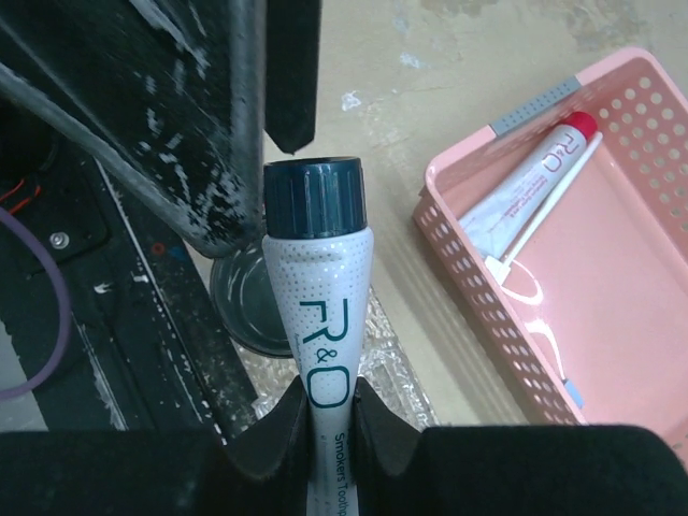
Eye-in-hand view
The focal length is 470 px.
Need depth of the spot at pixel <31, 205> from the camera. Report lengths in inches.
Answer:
14.2 inches
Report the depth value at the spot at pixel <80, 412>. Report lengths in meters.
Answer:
0.341 meters
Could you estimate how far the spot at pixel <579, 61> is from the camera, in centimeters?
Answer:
44.1 centimeters
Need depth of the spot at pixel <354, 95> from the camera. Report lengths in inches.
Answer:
16.3 inches
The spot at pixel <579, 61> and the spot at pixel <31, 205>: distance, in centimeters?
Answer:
49.5 centimeters
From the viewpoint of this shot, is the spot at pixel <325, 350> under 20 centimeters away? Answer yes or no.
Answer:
yes
